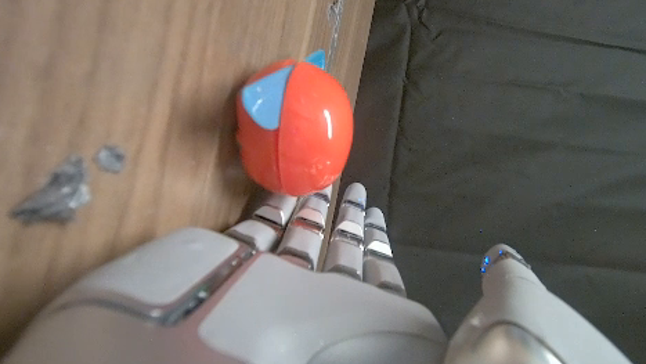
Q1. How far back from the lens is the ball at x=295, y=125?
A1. About 4.7 inches

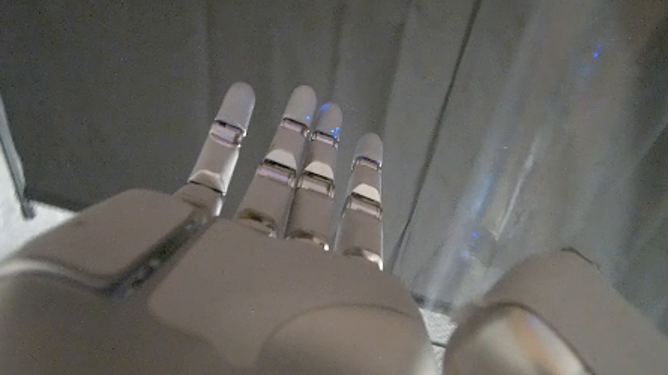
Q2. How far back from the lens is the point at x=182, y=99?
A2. About 21.5 inches

